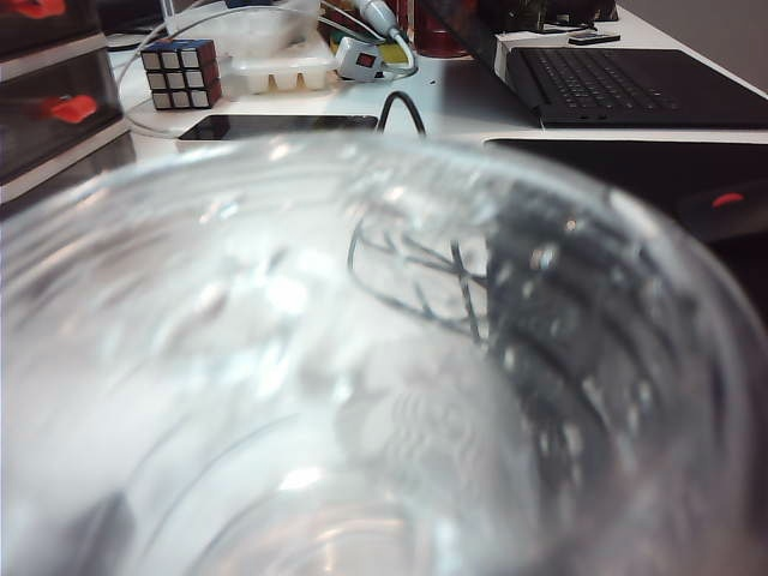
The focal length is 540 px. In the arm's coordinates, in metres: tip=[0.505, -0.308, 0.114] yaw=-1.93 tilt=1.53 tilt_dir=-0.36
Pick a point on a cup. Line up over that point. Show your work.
Cup: at (396, 361)
Spot straight below the gripper: below the image
Gap right in the image ~ 0.002 m
Gap up in the image ~ 0.141 m
Image right, in the arm's axes = (cos(yaw), sin(yaw)) = (cos(-1.93), sin(-1.93)) = (-0.352, -0.936)
Image up, in the arm's axes = (-sin(yaw), cos(yaw)) = (0.936, -0.352)
Move = gap right * image right + gap up * image up = 0.002 * (-0.352, -0.936) + 0.141 * (0.936, -0.352) = (0.131, -0.052) m
New position = tip + move = (0.505, -0.308) + (0.131, -0.052) = (0.636, -0.360) m
Distance to move = sqrt(0.131**2 + (-0.052)**2) = 0.141 m
Lined up to begin with (within 0.02 m)? 0.141 >= 0.02, so no
